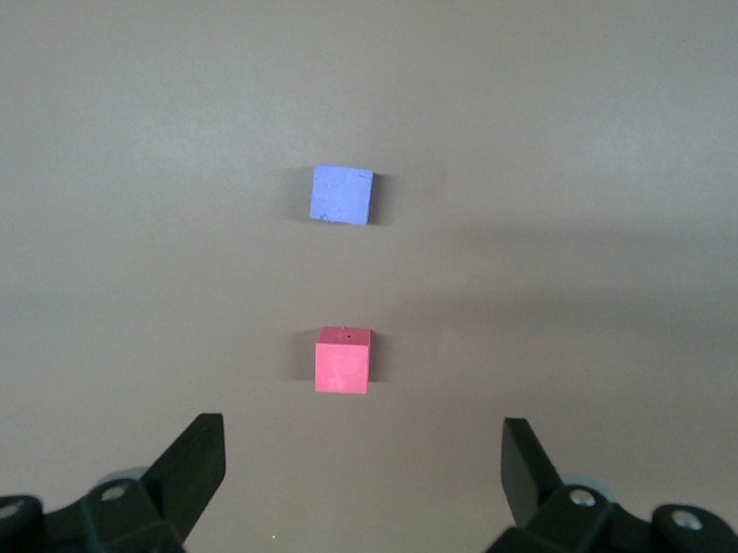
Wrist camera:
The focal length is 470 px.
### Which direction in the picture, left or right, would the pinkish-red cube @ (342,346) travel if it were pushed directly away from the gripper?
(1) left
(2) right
1

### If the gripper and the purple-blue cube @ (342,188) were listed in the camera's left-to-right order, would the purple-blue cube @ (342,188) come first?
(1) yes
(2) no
1

